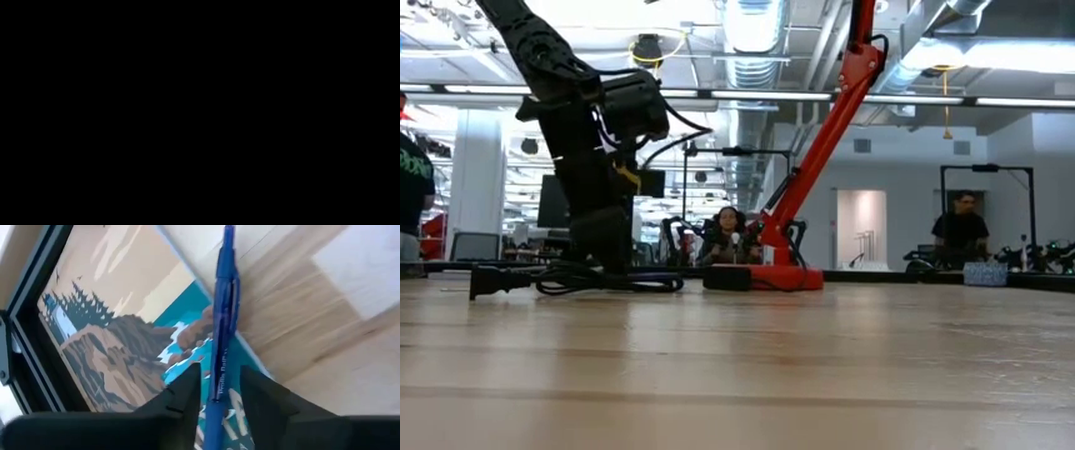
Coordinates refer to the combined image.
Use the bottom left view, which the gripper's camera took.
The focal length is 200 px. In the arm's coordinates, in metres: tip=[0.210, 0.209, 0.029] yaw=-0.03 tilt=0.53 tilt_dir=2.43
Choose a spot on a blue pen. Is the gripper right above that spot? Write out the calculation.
Blue pen: at (222, 332)
Going straight down, the gripper lands at: (227, 370)
Gap right in the image ≈ -0.002 m
Gap up in the image ≈ 0.023 m
Image right, in the arm's axes = (cos(yaw), sin(yaw)) = (cos(-0.03), sin(-0.03)) = (1.000, -0.030)
Image up, in the arm's axes = (-sin(yaw), cos(yaw)) = (0.030, 1.000)
Move = gap right * image right + gap up * image up = -0.002 * (1.000, -0.030) + 0.023 * (0.030, 1.000) = (-0.001, 0.023) m
Goal = tip + move = (0.210, 0.209) + (-0.001, 0.023) = (0.209, 0.232) m
Length of the move = sqrt((-0.001)^2 + 0.023^2) = 0.023 m
Lined up (within 0.02 m)? 0.023 >= 0.02, so no
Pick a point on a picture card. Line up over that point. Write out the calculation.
Picture card: at (112, 337)
Going straight down, the gripper lands at: (227, 370)
Gap right in the image ≈ -0.114 m
Gap up in the image ≈ 0.020 m
Image right, in the arm's axes = (cos(yaw), sin(yaw)) = (cos(-0.03), sin(-0.03)) = (1.000, -0.030)
Image up, in the arm's axes = (-sin(yaw), cos(yaw)) = (0.030, 1.000)
Move = gap right * image right + gap up * image up = -0.114 * (1.000, -0.030) + 0.020 * (0.030, 1.000) = (-0.113, 0.023) m
Goal = tip + move = (0.210, 0.209) + (-0.113, 0.023) = (0.097, 0.232) m
Length of the move = sqrt((-0.113)^2 + 0.023^2) = 0.115 m
Lined up already (within 0.02 m)? 0.115 >= 0.02, so no
